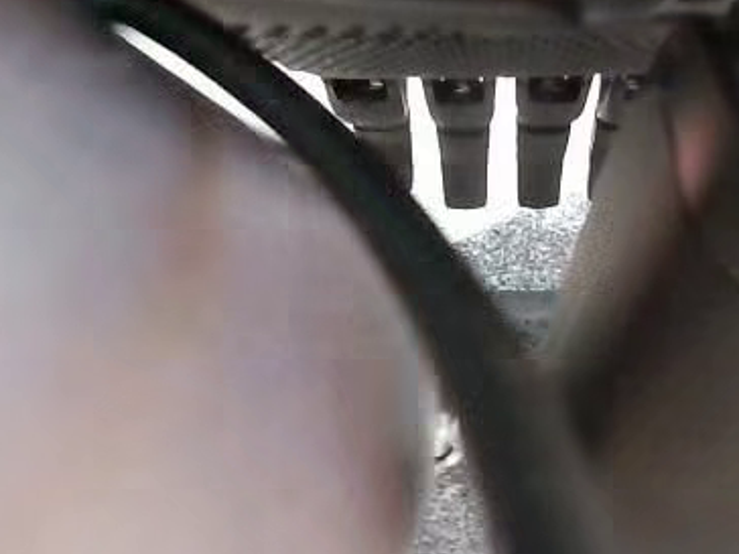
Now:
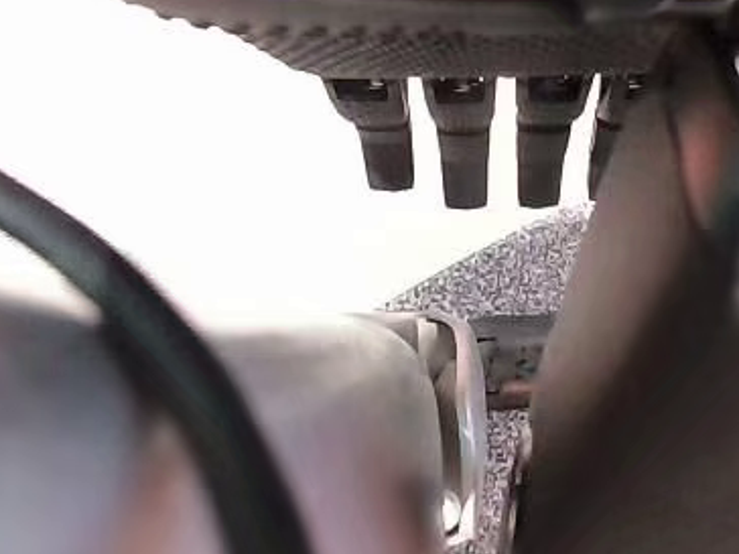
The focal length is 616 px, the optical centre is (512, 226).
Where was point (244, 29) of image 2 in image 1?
on the gripper
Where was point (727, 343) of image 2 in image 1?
on the gripper
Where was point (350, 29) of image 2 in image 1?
on the gripper
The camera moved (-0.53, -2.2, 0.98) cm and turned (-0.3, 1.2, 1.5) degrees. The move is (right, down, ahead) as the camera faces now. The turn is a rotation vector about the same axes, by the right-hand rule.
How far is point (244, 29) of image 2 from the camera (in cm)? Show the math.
Same point in image 1: it moves with the camera, so can't triangulate
Depth by eye: about 7.2 cm
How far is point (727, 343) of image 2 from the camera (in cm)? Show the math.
Same point in image 1: it moves with the camera, so can't triangulate
Depth by eye: about 7.1 cm
